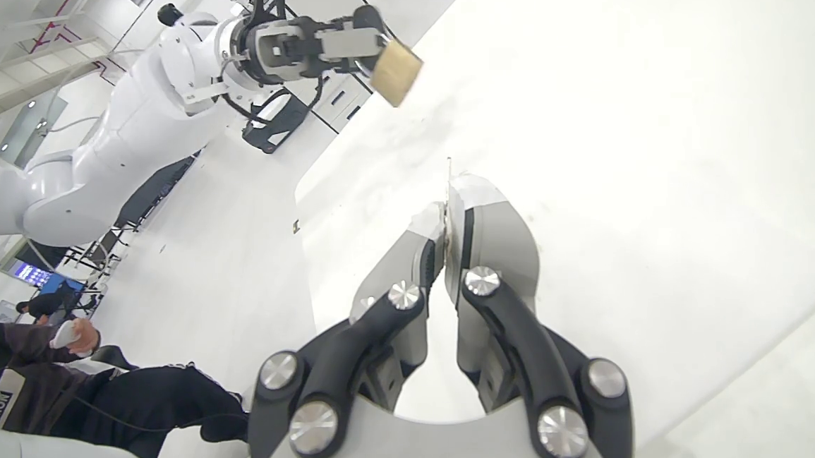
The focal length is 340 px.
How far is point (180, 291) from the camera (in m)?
3.40
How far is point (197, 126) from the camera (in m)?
0.38
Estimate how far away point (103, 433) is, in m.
0.82
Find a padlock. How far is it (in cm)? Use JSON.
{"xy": [394, 72], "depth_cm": 28.0}
